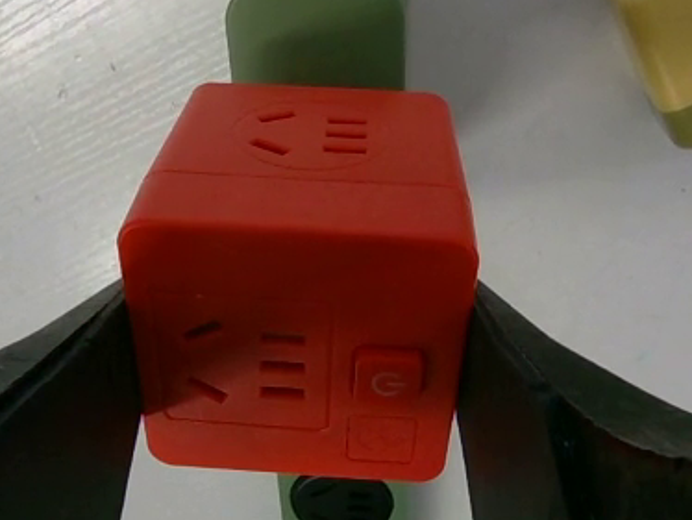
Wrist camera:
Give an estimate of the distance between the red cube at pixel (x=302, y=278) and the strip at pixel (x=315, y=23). Around 81 mm
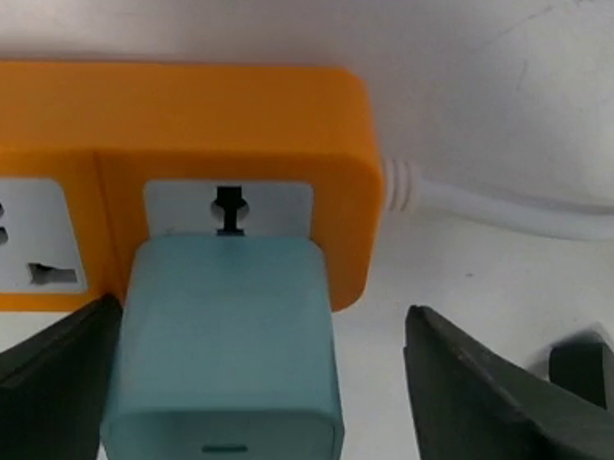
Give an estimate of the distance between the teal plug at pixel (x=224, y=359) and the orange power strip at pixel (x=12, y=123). Around 60 mm
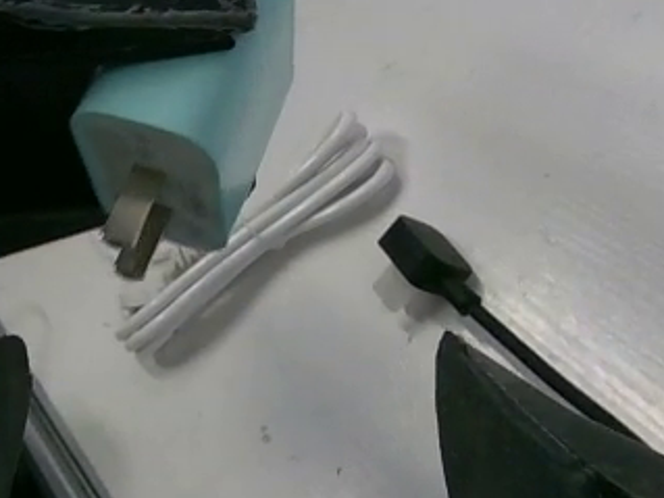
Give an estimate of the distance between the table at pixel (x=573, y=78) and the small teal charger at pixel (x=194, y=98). Around 314 mm
